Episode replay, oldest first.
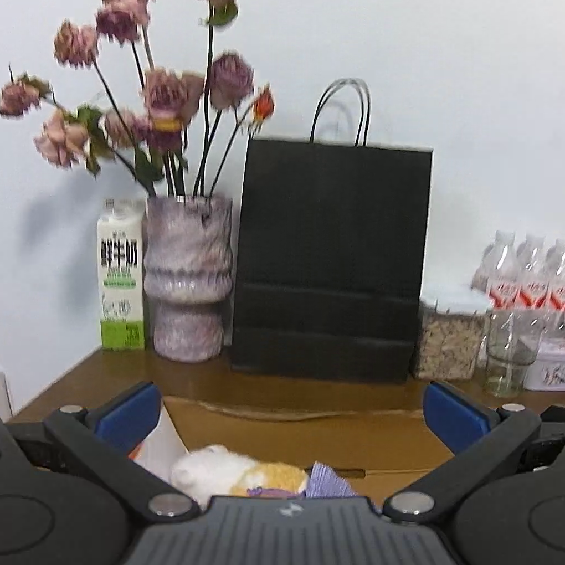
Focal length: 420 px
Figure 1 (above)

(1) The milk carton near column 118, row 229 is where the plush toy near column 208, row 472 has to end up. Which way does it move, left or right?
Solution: Left.
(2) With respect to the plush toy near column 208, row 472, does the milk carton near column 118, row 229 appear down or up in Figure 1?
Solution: Up.
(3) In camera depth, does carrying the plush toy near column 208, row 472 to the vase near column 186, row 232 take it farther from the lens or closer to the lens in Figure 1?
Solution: Farther.
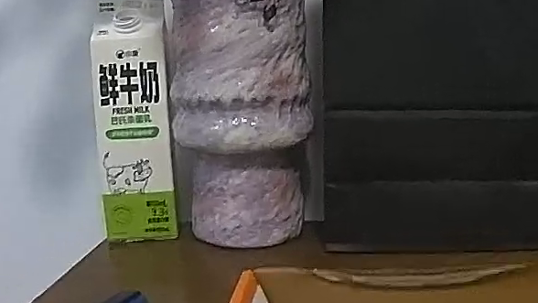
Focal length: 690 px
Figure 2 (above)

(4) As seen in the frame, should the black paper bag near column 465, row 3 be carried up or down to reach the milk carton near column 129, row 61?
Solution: Down.
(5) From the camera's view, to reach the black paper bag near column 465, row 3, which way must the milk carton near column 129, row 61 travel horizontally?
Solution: Right.
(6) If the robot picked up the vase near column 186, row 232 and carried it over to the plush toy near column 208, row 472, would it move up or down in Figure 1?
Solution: Down.
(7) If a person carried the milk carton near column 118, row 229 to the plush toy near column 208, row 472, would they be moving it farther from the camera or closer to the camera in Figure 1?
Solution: Closer.
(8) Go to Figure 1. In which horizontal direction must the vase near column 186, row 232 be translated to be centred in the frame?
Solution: Right.
